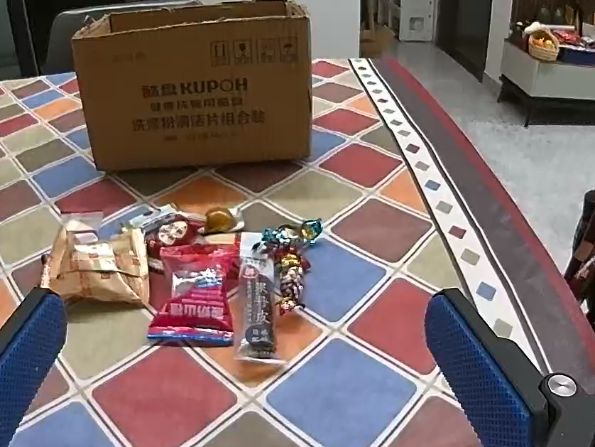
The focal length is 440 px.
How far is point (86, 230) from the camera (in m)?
0.361
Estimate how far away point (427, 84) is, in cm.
258.0
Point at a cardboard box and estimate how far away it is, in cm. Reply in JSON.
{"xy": [209, 82], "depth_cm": 40.7}
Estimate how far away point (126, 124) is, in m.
0.425
